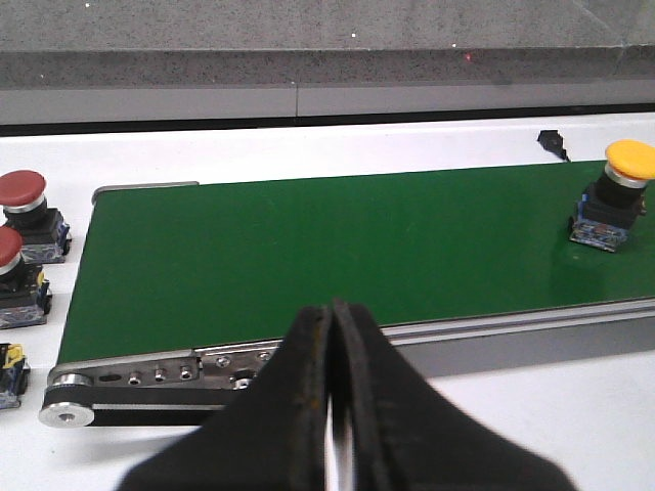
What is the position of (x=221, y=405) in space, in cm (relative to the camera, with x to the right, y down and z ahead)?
(-6.3, 10.7, 29.6)

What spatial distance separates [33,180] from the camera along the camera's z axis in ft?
1.27

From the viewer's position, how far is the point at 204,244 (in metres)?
0.36

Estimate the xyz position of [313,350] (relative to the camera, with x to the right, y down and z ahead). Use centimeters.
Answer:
(-0.3, 2.3, 9.0)

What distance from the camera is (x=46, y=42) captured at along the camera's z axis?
49.9cm

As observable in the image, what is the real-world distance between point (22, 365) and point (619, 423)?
16.10 inches

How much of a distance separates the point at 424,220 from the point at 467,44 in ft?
0.88

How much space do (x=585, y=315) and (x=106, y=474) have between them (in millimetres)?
323

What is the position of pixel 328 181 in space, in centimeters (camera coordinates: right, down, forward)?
(0.0, -3.4, 41.4)

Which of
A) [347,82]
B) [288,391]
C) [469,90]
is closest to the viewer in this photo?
[288,391]

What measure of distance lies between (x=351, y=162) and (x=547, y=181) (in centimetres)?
20.3

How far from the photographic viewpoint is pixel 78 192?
0.49 m

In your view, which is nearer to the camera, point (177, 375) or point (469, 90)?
point (177, 375)

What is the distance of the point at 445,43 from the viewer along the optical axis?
0.55 meters

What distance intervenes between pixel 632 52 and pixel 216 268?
1.771ft

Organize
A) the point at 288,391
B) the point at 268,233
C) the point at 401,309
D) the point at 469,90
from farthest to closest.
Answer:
1. the point at 469,90
2. the point at 268,233
3. the point at 401,309
4. the point at 288,391

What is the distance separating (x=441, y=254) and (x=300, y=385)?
0.30 metres

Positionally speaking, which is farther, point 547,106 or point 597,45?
point 547,106

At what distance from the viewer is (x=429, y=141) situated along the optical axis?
58.5 cm

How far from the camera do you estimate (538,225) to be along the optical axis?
1.275 ft

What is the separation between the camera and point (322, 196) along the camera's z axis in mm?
400

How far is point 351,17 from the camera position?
587 mm

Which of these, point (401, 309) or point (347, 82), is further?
point (347, 82)
